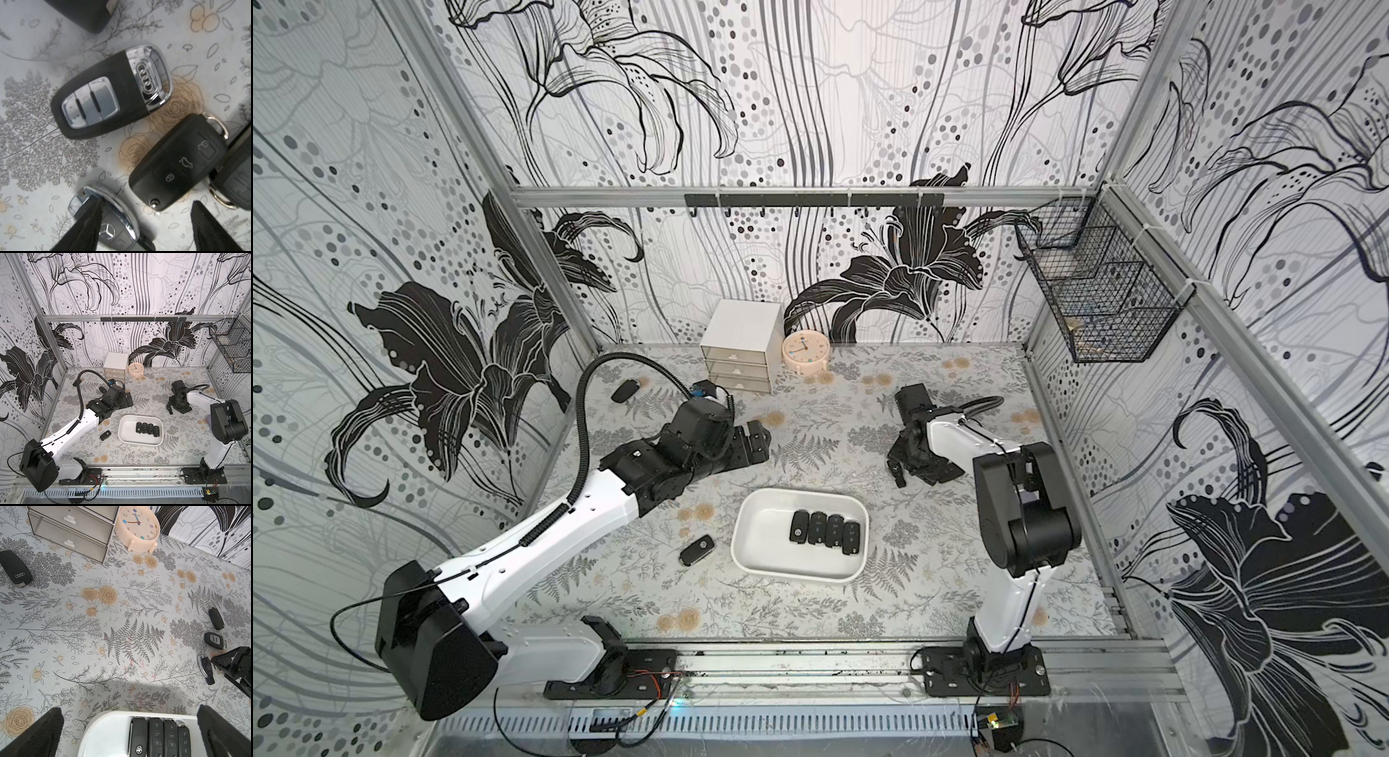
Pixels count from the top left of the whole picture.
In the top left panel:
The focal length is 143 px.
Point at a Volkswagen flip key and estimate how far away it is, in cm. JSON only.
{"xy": [178, 163], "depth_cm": 8.6}
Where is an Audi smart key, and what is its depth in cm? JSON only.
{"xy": [112, 92], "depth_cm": 8.5}
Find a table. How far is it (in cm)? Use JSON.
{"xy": [11, 176], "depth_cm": 12.6}
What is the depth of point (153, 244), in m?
0.113
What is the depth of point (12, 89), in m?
0.109
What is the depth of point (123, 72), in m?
0.082
